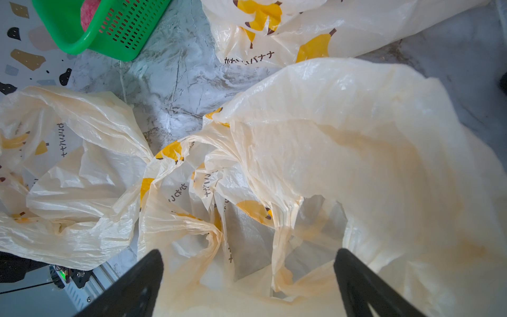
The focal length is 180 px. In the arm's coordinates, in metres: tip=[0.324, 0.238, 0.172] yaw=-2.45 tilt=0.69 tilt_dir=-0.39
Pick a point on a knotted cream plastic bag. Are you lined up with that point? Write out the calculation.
Knotted cream plastic bag: pixel (282, 151)
Spot straight below the gripper: (279, 227)
Error right in the image ≈ 0.009 m
Error up in the image ≈ 0.063 m
Image right, in the arm's axes = (cos(yaw), sin(yaw)) = (cos(-2.45), sin(-2.45)) = (-0.770, -0.638)
Image up, in the arm's axes = (-sin(yaw), cos(yaw)) = (0.638, -0.770)
Move = error right × image right + error up × image up = 0.009 × (-0.770, -0.638) + 0.063 × (0.638, -0.770) = (0.033, -0.054) m
Goal = tip + move = (0.324, 0.238) + (0.033, -0.054) = (0.357, 0.184) m
Length of the move = √(0.033² + (-0.054)²) = 0.063 m
Lined up (within 0.02 m)? 0.063 ≥ 0.02, so no
